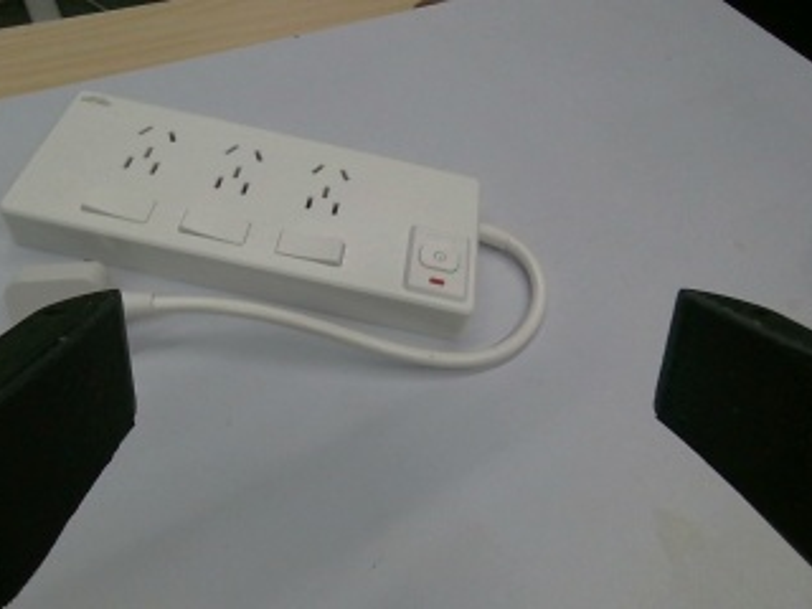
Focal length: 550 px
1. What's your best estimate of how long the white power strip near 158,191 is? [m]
0.211 m
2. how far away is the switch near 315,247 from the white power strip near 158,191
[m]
0.078 m
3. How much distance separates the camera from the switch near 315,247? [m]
0.247 m
